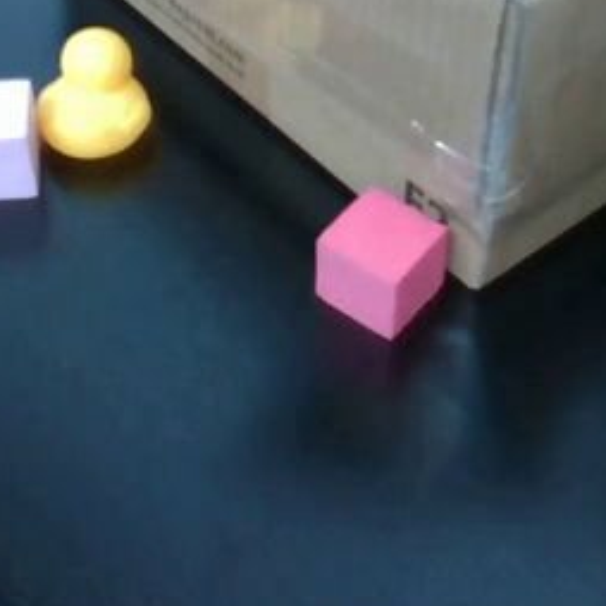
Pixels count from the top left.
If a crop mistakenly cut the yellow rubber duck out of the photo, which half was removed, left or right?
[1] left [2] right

[1]

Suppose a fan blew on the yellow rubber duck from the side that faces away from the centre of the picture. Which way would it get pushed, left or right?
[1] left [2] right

[2]

